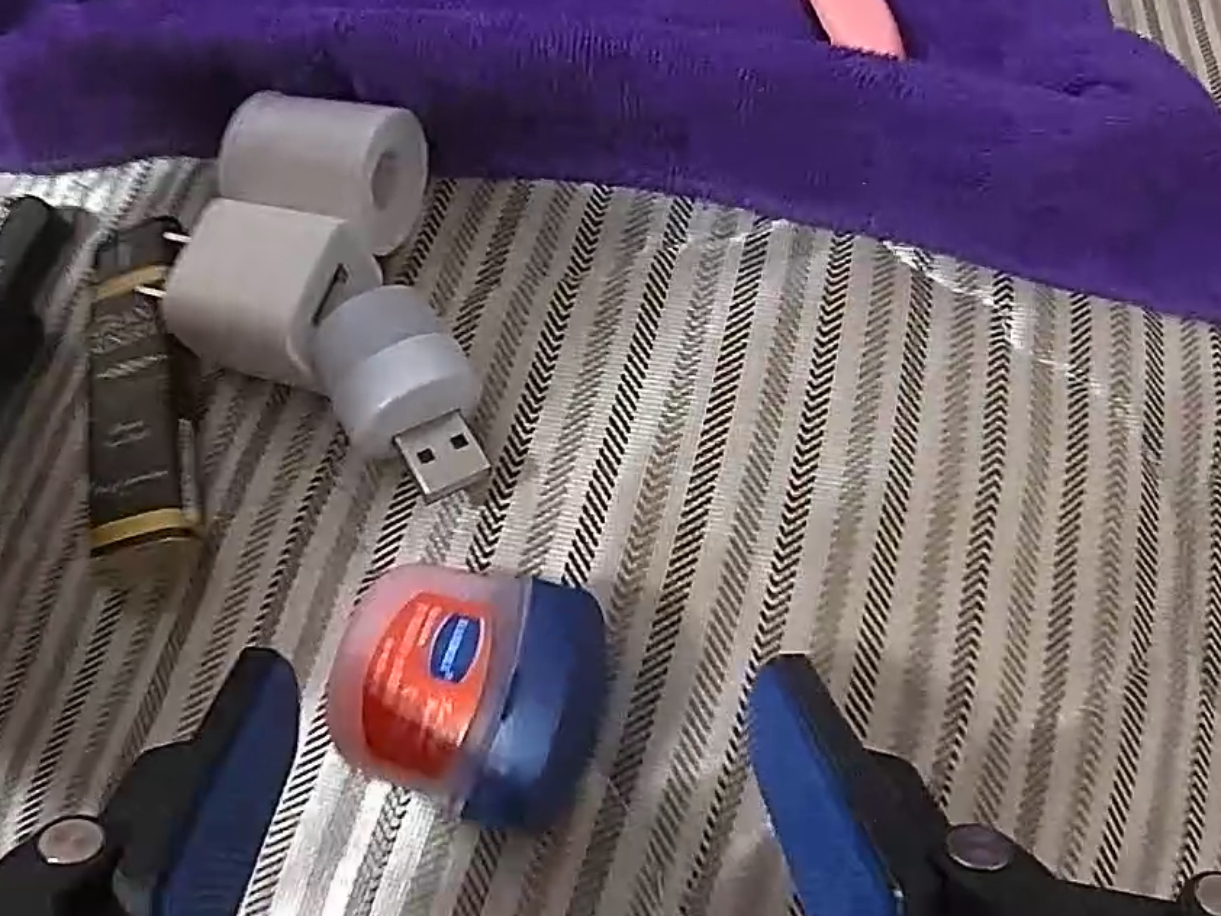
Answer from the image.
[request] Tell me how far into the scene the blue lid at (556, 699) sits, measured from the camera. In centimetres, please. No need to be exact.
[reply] Looks like 11 centimetres.
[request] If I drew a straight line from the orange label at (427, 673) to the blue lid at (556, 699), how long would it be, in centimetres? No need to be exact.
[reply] ~2 centimetres
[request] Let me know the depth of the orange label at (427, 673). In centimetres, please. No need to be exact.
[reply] It's about 12 centimetres away.
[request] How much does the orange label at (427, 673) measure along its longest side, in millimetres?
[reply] close to 25 millimetres
